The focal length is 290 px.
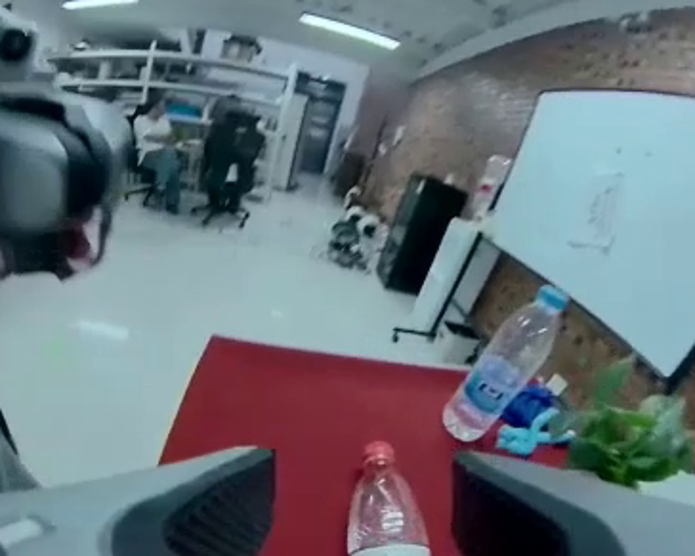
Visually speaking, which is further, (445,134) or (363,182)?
(363,182)

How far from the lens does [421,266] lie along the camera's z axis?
2545 millimetres

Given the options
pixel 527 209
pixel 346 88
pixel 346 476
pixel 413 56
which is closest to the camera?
pixel 346 476

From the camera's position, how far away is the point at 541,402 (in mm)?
398

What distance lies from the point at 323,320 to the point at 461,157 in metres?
1.989

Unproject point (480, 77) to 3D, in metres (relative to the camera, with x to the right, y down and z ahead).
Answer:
(1.262, -1.988, 2.389)

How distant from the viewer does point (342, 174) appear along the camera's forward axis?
5.413m

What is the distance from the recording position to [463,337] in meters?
1.830

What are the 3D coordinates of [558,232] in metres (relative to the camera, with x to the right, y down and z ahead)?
(0.903, -0.216, 1.069)

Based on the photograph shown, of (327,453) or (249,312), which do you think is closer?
(327,453)

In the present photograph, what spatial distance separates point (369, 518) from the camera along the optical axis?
18.5 centimetres

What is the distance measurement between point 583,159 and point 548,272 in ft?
1.690

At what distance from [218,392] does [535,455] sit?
0.445 m

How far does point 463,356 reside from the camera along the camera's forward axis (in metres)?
1.890

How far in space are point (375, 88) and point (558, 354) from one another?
510.8cm

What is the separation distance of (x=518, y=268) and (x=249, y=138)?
8.428 ft

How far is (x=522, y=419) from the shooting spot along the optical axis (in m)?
0.368

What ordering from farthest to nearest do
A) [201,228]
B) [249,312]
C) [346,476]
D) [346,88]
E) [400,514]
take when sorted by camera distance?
1. [346,88]
2. [201,228]
3. [249,312]
4. [346,476]
5. [400,514]

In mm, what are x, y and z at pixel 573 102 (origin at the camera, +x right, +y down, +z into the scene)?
(1043, -856, 1038)

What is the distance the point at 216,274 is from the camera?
208.8 cm

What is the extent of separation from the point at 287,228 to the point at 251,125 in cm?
120.4

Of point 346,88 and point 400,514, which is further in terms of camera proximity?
point 346,88

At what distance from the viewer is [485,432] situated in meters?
0.355
